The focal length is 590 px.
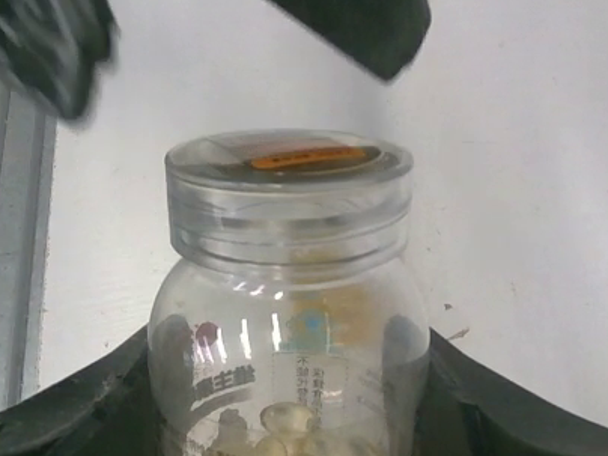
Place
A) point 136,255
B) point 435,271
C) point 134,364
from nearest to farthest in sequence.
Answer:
point 134,364 < point 435,271 < point 136,255

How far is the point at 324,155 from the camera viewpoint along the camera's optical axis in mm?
90

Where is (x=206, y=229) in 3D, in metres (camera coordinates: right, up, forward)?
(-0.013, 0.000, 0.081)

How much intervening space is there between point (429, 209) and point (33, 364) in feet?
0.805

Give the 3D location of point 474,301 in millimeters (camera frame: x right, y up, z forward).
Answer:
(92, -40, 314)

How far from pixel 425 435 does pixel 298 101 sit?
0.307 m

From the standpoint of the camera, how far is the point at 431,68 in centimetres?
38.7

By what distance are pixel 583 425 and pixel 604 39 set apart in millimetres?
372

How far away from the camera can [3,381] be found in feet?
1.079

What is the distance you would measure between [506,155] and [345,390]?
0.975ft

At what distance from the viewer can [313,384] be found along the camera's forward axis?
0.275 feet

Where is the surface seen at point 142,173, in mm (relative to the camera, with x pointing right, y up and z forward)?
(-104, 35, 378)

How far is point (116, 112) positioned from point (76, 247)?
102 mm

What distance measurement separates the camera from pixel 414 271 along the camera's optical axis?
12.84 inches

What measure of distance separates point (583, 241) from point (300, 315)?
28.6 centimetres

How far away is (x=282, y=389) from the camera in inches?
3.30

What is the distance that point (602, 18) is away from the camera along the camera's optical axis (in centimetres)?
38.9

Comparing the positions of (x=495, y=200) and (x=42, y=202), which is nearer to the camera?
(x=495, y=200)

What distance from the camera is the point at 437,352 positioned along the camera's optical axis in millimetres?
111

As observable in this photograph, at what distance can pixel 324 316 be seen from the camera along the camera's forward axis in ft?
0.268

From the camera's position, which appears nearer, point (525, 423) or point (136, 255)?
point (525, 423)

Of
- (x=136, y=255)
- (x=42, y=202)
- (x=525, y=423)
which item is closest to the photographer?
(x=525, y=423)

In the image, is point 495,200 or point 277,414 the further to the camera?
point 495,200
